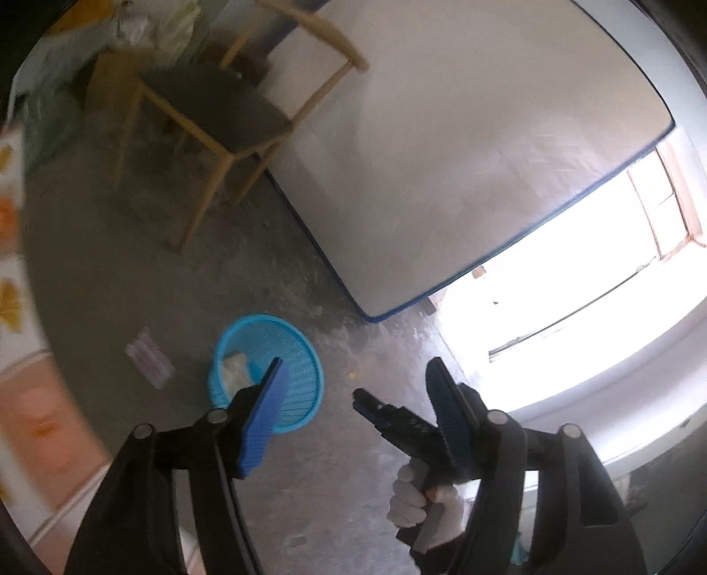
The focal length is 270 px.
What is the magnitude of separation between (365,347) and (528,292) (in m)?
2.184

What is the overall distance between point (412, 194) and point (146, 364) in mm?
964

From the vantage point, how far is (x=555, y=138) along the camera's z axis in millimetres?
620

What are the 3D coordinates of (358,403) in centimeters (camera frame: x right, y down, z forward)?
(0.6, 11.9, 29.1)

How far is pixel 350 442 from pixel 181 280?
719 millimetres

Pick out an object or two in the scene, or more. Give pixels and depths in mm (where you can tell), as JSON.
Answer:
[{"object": "blue mesh basket", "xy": [301, 367]}, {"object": "flat pale wrapper", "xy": [148, 356], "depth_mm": 497}, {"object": "wooden chair", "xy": [212, 115], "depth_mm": 430}, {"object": "crumpled white paper wad", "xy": [237, 372], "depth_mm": 619}, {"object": "bright doorway", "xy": [575, 288], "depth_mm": 1974}]

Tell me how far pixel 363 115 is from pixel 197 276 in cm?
80.3

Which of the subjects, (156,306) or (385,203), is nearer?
(156,306)

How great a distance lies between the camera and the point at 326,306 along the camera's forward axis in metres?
1.018

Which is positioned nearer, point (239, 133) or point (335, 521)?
point (239, 133)

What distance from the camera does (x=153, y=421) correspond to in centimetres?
43.8

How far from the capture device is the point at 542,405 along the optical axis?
129.8 cm

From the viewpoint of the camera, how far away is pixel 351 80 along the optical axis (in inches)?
31.99

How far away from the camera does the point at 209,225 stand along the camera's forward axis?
0.784 metres

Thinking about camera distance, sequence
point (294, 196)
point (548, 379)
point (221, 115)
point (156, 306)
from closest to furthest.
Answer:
point (221, 115)
point (156, 306)
point (294, 196)
point (548, 379)

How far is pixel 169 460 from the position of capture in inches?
2.38

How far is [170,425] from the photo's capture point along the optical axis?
46.4 cm

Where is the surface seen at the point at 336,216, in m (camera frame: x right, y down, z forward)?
(-0.066, -0.317, 1.046)
